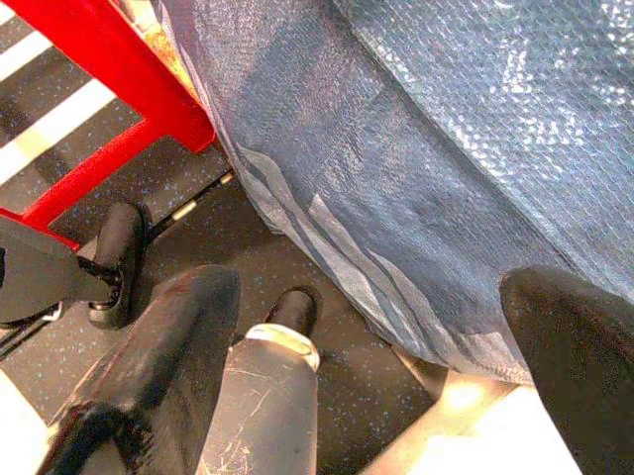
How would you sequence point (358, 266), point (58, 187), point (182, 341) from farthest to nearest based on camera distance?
1. point (58, 187)
2. point (358, 266)
3. point (182, 341)

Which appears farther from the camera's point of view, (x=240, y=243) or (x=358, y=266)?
(x=240, y=243)

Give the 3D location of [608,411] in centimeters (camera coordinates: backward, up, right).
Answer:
(-6.8, -3.0, 4.9)

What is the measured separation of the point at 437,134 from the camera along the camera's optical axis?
0.472 ft

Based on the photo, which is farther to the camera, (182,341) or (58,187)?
(58,187)

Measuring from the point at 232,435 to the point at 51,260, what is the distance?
349 millimetres

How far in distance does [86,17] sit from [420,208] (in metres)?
0.34

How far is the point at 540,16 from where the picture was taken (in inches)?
4.11

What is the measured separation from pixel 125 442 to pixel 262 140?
0.23 metres

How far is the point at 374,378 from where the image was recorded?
0.62 meters

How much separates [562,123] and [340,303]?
1.717 feet

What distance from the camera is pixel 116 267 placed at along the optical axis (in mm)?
582

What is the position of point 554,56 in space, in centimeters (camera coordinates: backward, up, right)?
(-10.8, 4.8, 6.4)

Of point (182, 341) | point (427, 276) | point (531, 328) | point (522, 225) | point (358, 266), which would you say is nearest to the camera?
point (182, 341)

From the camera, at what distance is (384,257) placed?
0.25 metres

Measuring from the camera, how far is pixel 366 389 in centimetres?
61.8

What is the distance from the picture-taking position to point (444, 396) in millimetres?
619

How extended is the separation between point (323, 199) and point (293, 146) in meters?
0.04

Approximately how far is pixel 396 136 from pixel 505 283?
3.28 inches

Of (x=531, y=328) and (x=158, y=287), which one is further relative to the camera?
(x=158, y=287)

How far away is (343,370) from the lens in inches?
24.32

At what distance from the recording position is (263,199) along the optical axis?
363 mm

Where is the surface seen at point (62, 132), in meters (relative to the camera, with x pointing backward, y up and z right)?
(-0.625, 0.159, -0.399)
